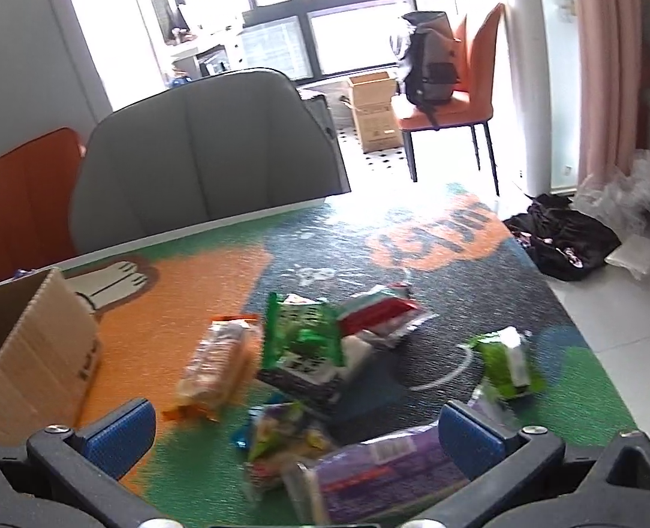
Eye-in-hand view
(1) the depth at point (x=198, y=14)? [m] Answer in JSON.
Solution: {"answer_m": 2.723}
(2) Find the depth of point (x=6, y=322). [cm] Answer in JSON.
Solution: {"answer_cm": 37.6}
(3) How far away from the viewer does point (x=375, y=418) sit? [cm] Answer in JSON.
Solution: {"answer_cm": 28.8}
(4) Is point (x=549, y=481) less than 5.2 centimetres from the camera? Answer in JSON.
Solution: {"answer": false}
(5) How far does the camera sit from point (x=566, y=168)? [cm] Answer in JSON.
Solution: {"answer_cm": 177.5}
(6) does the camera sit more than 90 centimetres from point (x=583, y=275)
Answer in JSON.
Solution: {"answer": true}
